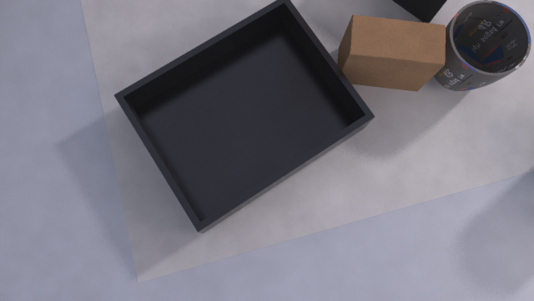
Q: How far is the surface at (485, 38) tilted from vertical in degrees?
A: 11 degrees.
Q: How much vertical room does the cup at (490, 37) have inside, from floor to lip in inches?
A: 3.0 inches.
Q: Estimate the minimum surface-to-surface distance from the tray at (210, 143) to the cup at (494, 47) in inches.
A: 3.9 inches.
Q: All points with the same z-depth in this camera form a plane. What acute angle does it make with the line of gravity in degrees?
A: 78 degrees.
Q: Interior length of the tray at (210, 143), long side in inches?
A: 8.2 inches.
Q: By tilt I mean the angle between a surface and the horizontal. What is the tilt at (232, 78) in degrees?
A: 0 degrees.
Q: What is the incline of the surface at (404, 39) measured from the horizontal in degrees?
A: 0 degrees.
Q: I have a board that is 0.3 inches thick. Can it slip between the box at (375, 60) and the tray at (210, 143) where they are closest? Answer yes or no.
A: No.
